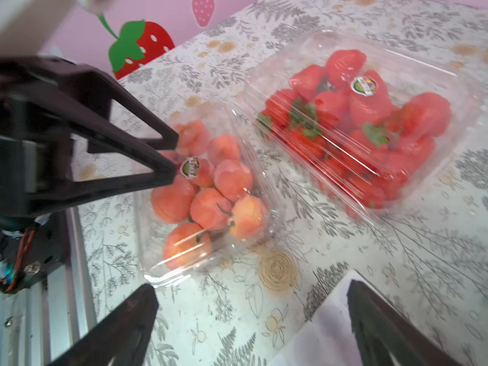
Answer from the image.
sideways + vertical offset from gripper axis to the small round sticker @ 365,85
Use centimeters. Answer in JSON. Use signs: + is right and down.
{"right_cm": 10, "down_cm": -8}
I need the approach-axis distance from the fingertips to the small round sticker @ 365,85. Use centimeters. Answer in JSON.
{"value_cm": 14}
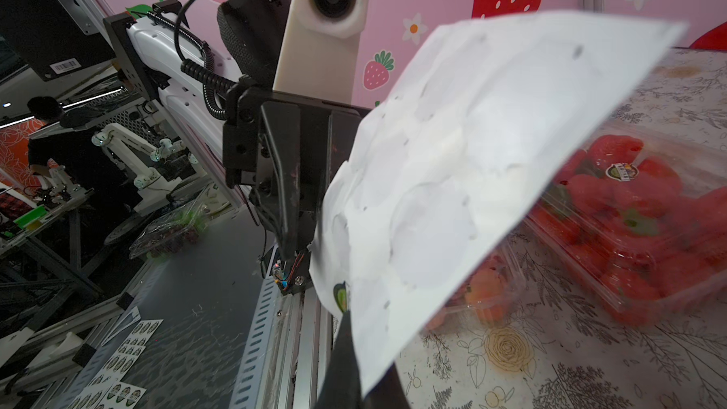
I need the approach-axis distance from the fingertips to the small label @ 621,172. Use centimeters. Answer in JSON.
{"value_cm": 16}
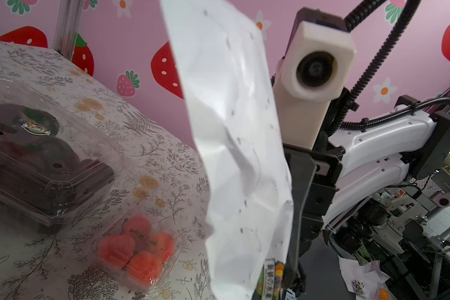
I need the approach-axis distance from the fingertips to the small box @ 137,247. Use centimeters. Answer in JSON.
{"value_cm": 14}
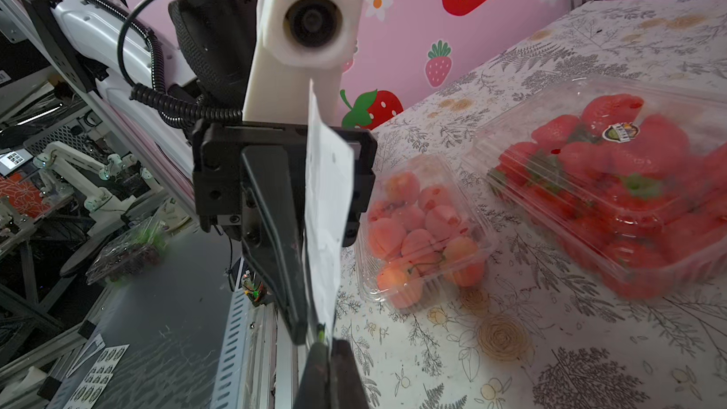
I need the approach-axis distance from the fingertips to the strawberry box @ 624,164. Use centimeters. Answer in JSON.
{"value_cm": 16}
